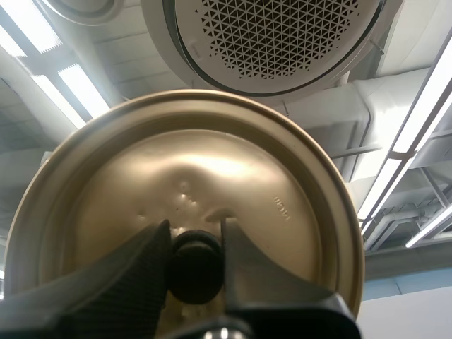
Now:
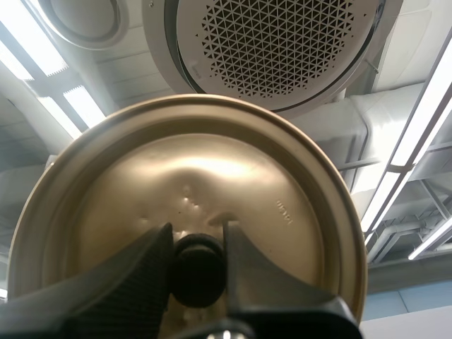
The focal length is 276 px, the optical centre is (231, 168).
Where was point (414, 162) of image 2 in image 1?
[416, 149]
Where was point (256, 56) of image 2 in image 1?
[258, 35]
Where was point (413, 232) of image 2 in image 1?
[411, 220]
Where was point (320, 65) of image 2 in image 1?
[324, 45]
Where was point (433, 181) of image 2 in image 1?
[434, 170]
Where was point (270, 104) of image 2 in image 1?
[270, 87]
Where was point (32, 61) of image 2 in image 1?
[24, 36]
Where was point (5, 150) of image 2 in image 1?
[2, 132]
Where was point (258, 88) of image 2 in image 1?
[259, 69]
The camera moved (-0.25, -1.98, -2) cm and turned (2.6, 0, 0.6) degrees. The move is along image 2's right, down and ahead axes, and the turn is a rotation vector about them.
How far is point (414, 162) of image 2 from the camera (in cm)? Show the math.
In image 1: (416, 149)
Lens distortion: small
Without the rotation = (416, 149) rotated by (-2.6, 0, -0.6) degrees = (415, 160)
Disparity in y = 160 - 162 = -2 px, too small to triangulate
Depth ≈ 182.8 cm
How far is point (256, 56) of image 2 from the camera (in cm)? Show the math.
In image 1: (258, 35)
Lens distortion: small
Without the rotation = (258, 35) rotated by (-2.6, 0, -0.6) degrees = (256, 50)
Disparity in y = 50 - 56 = -6 px, too small to triangulate
Depth ≈ 106.6 cm
